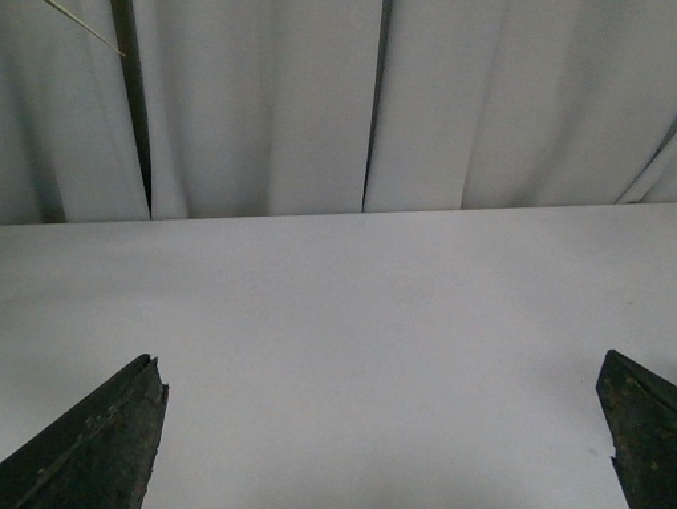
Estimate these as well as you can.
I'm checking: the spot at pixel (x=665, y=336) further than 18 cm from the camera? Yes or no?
Yes
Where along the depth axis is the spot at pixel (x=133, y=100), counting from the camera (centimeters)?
45.8 cm
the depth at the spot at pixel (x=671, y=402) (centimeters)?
8.2 cm
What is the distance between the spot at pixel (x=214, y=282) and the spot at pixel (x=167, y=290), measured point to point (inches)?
1.5 in
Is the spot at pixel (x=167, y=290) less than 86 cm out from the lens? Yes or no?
Yes
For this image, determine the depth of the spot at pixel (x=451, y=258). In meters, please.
0.503 m
